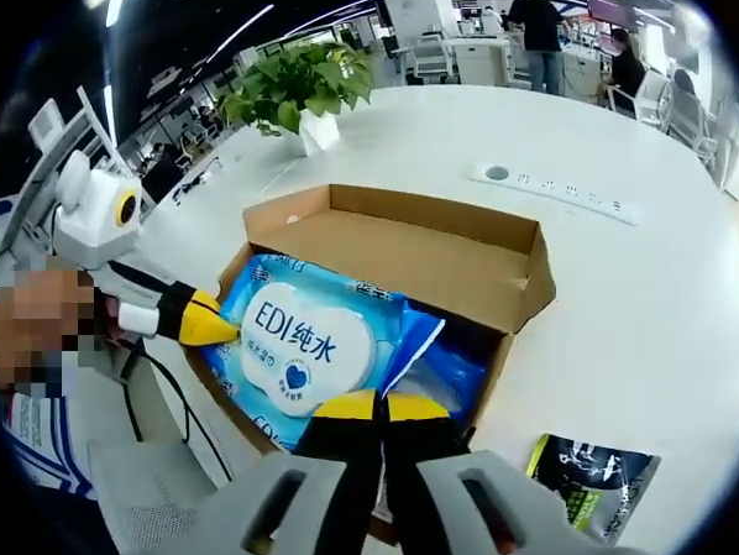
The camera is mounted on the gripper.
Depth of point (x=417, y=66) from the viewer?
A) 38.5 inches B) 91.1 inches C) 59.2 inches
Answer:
B
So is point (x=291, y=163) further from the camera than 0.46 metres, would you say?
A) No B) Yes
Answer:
B
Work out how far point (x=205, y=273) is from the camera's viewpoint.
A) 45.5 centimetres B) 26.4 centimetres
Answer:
A
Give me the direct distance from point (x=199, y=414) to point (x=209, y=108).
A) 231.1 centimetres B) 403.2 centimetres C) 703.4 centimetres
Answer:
C
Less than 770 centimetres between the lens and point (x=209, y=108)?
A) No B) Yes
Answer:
B
